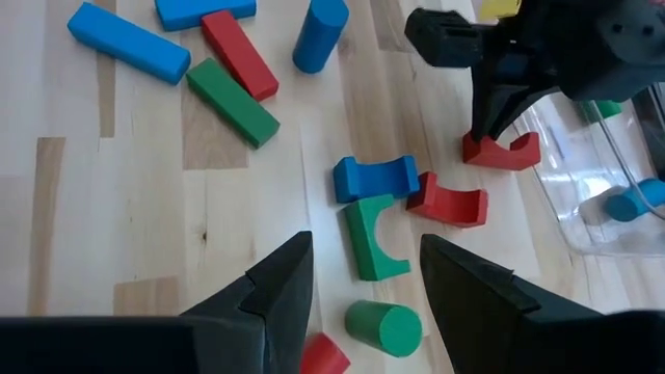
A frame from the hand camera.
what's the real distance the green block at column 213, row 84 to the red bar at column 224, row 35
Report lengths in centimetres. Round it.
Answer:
4 cm
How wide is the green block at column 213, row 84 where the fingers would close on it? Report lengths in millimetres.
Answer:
26 mm
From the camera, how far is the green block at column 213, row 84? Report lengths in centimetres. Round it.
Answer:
25 cm
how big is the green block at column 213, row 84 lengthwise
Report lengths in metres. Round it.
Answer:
0.08 m
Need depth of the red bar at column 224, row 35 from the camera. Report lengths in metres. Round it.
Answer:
0.26 m
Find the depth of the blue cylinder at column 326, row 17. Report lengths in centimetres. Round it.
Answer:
24 cm
